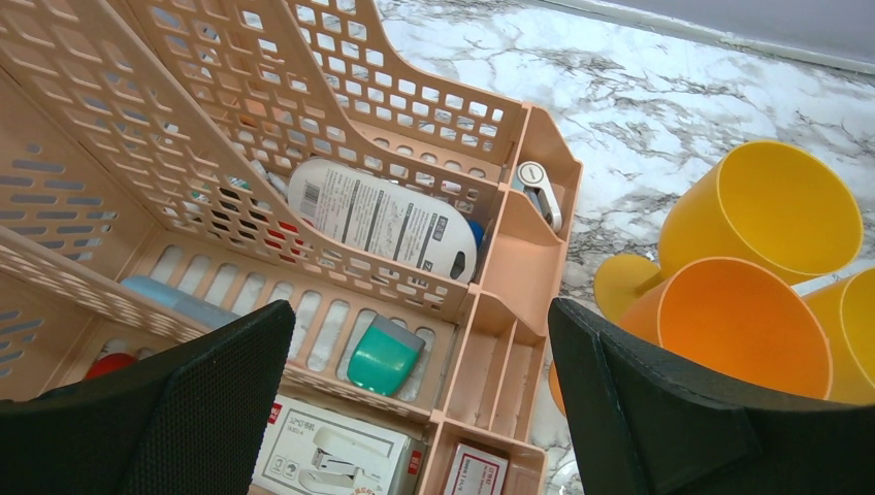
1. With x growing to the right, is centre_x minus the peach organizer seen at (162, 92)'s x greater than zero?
yes
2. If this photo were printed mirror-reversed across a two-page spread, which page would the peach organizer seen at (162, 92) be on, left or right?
right
